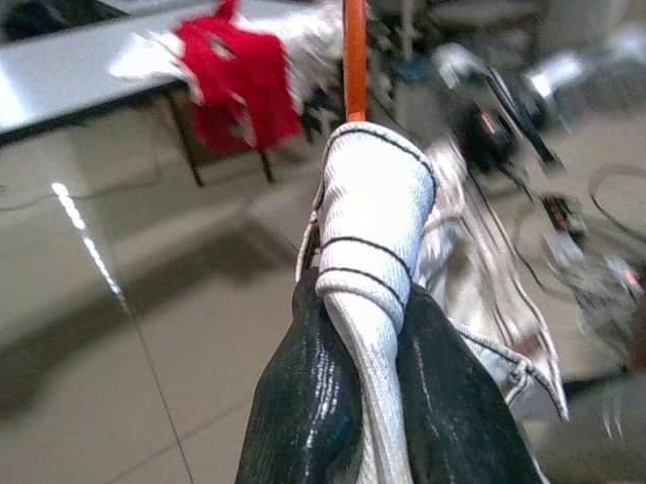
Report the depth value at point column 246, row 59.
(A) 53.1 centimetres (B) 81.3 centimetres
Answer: B
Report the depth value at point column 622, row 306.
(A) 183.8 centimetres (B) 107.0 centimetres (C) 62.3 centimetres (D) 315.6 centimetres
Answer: B
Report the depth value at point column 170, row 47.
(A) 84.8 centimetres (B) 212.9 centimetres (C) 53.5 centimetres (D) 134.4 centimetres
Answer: A
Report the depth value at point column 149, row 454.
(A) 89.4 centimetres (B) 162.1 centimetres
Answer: A
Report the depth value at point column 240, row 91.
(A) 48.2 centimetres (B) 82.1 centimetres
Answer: B
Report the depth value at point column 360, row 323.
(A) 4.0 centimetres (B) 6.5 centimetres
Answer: B
